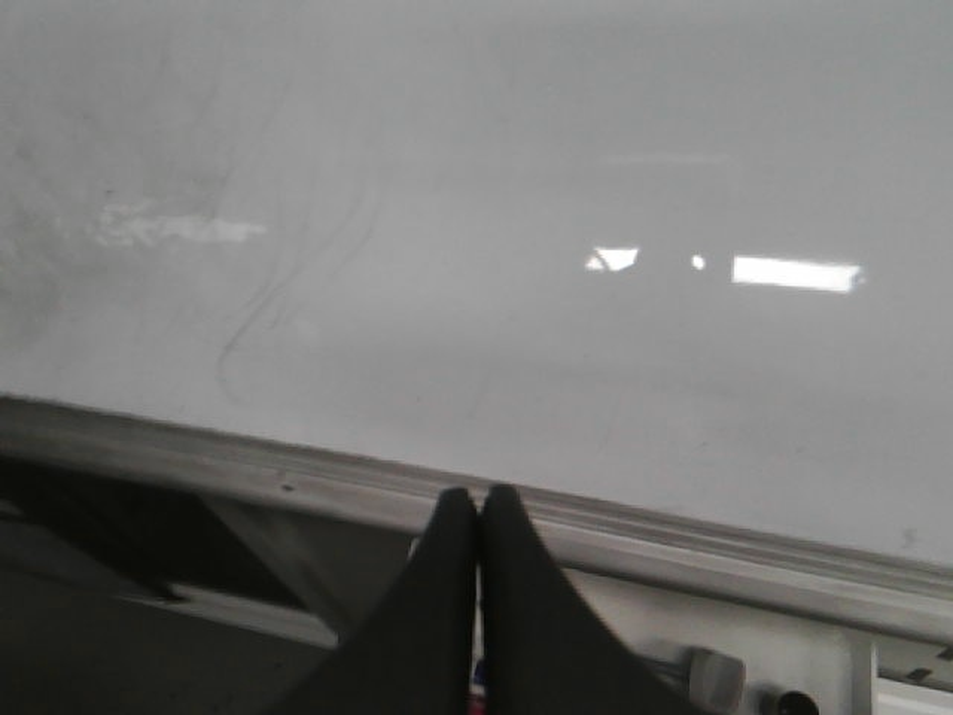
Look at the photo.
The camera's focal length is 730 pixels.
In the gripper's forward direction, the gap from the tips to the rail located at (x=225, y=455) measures 0.098 m.
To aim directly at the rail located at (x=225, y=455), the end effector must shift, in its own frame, down.
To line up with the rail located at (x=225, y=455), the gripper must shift left.
